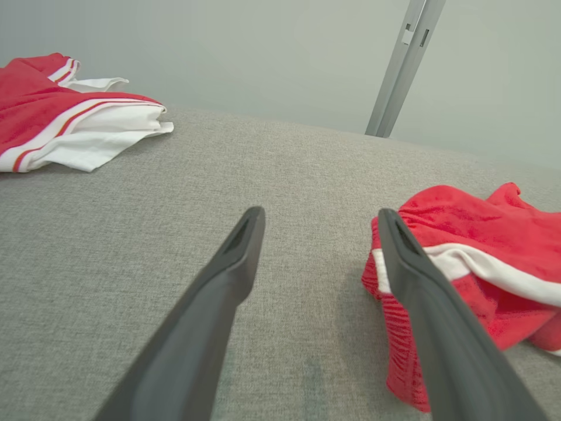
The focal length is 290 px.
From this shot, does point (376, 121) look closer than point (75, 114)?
No

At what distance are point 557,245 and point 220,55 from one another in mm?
636

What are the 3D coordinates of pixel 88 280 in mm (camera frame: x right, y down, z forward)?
(-110, 40, 173)

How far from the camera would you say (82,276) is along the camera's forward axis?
175mm

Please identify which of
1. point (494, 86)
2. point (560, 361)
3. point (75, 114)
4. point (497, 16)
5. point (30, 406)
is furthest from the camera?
point (494, 86)

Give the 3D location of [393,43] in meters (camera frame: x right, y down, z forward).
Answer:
(0.241, -0.358, 0.572)

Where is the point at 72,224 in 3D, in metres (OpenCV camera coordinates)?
(-0.138, 0.009, 0.200)

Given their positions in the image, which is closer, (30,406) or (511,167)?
(30,406)

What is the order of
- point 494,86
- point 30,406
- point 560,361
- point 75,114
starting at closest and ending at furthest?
1. point 30,406
2. point 560,361
3. point 75,114
4. point 494,86

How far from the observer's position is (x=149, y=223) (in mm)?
210

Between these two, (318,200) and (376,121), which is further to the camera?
(376,121)

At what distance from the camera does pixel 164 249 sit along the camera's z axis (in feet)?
0.639

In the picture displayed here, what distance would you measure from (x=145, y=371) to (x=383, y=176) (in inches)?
11.44

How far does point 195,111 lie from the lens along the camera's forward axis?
369mm

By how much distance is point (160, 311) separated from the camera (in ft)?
0.543

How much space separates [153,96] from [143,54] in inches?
3.50

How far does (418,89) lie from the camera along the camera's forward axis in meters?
0.639

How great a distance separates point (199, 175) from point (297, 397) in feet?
0.614

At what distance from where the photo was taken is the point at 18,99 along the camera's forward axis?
25.3 cm

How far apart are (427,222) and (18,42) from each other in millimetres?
830

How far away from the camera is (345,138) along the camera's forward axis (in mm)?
383

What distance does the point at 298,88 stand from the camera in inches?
25.09

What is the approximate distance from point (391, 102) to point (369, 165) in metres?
0.437
